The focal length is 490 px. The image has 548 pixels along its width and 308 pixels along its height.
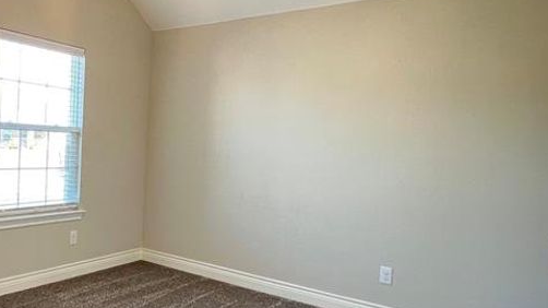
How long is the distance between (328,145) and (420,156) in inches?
25.8

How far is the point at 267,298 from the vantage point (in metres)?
4.09

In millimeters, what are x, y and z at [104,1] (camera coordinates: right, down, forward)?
(-1521, -1366, 4203)

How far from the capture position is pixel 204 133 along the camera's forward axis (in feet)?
15.0

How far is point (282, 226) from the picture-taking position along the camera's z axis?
4219 millimetres

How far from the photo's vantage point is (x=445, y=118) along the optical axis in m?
3.70

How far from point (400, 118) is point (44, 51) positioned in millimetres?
2756

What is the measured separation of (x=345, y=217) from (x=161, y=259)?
1.87 m

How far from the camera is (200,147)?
4594mm

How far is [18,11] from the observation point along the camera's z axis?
3421 mm

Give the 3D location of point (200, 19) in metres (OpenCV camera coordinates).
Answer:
(-0.70, -1.23, 4.49)

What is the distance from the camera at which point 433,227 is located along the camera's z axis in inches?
147

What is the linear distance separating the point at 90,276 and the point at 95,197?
0.71 meters

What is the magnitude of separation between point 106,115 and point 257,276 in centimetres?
196

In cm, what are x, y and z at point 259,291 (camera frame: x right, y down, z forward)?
(-16, 116, 425)

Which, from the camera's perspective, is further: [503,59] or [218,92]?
[218,92]

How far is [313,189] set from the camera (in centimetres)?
411

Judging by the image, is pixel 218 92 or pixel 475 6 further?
pixel 218 92

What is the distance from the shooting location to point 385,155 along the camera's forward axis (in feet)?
12.7

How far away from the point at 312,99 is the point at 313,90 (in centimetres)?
8

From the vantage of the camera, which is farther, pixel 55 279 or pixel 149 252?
pixel 149 252
